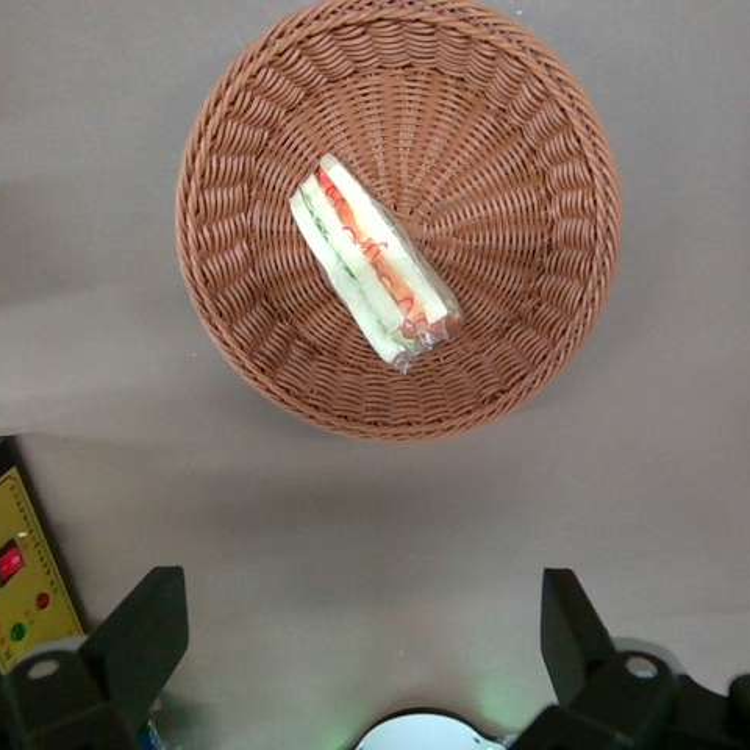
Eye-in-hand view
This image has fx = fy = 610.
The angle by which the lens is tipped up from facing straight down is 21°.
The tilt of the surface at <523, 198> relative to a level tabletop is 6°.
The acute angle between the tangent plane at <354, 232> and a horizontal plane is 39°.
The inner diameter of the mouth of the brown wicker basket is 27.4 cm.
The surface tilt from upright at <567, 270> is 28°.
